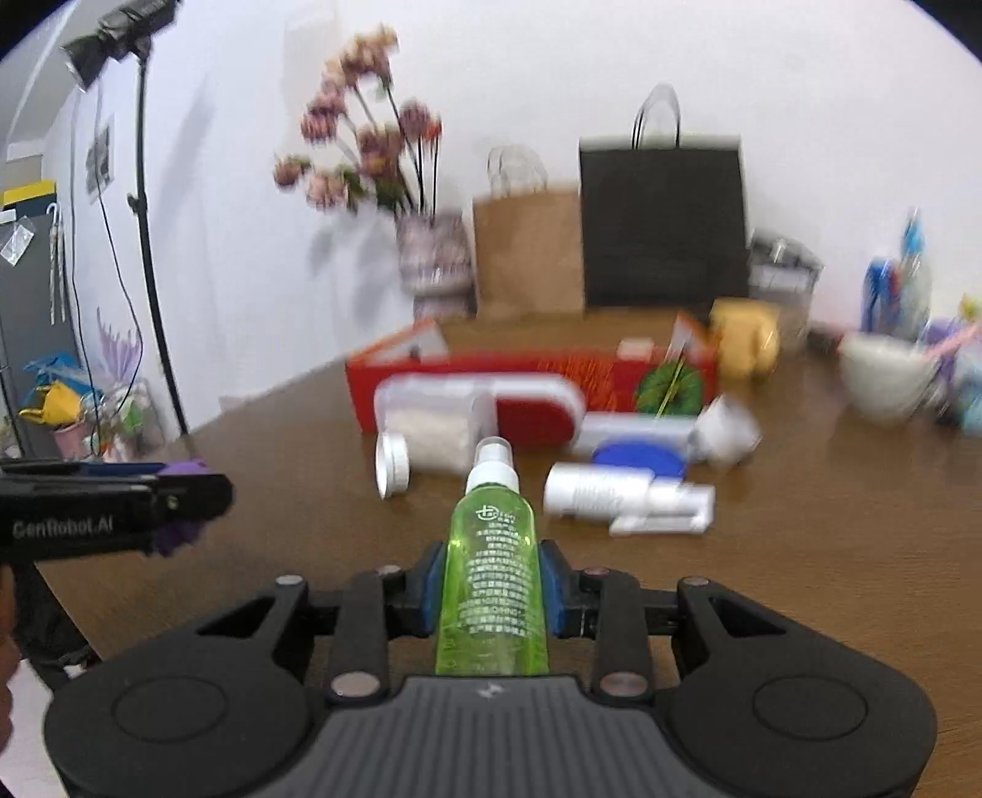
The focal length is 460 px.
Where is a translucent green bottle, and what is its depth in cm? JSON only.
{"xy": [492, 622], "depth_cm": 10.8}
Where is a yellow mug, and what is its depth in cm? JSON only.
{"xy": [744, 325], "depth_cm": 48.3}
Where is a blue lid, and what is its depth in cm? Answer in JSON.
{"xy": [660, 461], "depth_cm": 29.9}
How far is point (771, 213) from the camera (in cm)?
58.9
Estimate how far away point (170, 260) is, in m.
1.180
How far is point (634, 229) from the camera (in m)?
0.604
